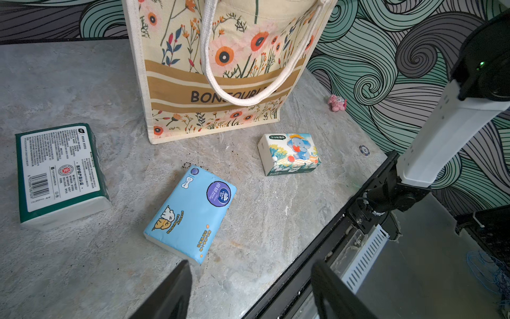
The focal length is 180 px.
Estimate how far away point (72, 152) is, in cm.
28.3
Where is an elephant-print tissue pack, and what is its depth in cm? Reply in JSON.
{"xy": [289, 155], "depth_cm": 42.8}
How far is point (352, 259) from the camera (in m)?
0.420
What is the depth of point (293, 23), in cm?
28.9
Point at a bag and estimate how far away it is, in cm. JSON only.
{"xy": [222, 57], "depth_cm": 27.5}
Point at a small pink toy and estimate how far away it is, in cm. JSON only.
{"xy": [337, 102], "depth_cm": 66.7}
